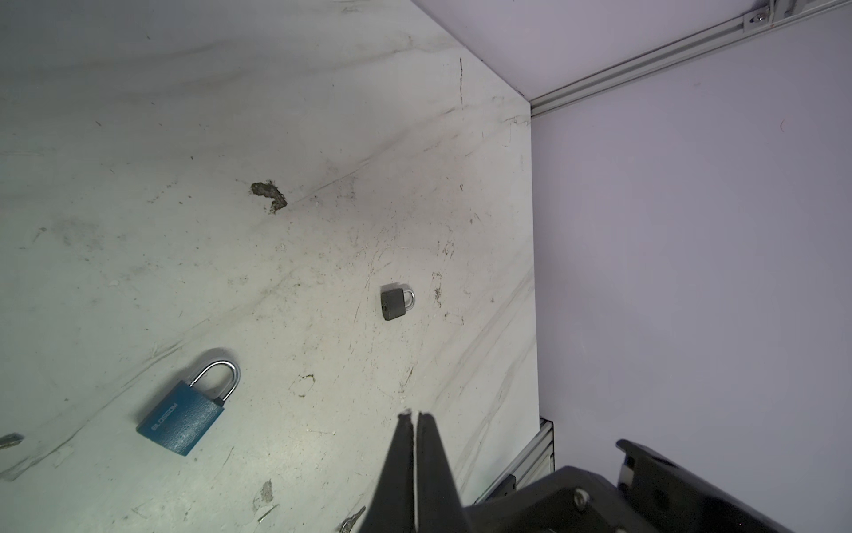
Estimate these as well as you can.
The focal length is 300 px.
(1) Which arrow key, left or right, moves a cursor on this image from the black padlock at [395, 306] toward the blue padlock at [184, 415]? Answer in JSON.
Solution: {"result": "left"}
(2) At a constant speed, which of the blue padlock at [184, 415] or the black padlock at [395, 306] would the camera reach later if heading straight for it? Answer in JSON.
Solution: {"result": "the black padlock"}
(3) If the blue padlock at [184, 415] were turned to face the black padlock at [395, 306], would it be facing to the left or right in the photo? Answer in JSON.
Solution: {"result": "right"}
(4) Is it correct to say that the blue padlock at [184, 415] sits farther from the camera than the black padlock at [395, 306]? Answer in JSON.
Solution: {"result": "no"}
